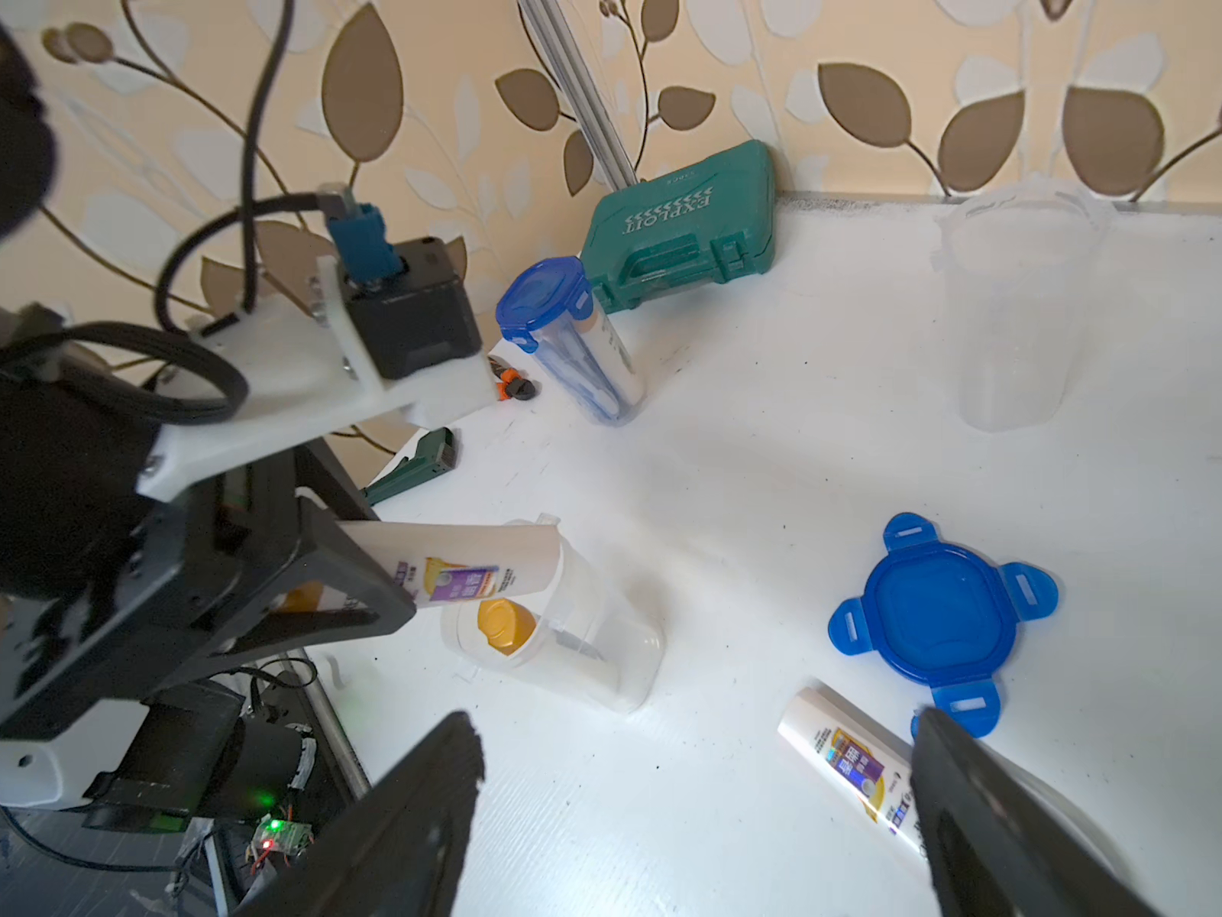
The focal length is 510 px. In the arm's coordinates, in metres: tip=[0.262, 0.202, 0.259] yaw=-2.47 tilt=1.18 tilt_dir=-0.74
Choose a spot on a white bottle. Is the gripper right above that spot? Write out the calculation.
White bottle: at (864, 769)
Where the gripper would land: (860, 846)
Error right in the picture ≈ 0.011 m
Error up in the picture ≈ 0.033 m
Picture right, in the arm's axes = (cos(yaw), sin(yaw)) = (cos(-2.47), sin(-2.47)) = (-0.783, -0.622)
Picture up, in the arm's axes = (-sin(yaw), cos(yaw)) = (0.622, -0.783)
Move = error right × picture right + error up × picture up = 0.011 × (-0.783, -0.622) + 0.033 × (0.622, -0.783) = (0.012, -0.033) m
New position = tip + move = (0.262, 0.202) + (0.012, -0.033) = (0.274, 0.169) m
Distance to move = √(0.012² + (-0.033)²) = 0.035 m
Lined up (within 0.02 m)? 0.035 ≥ 0.02, so no
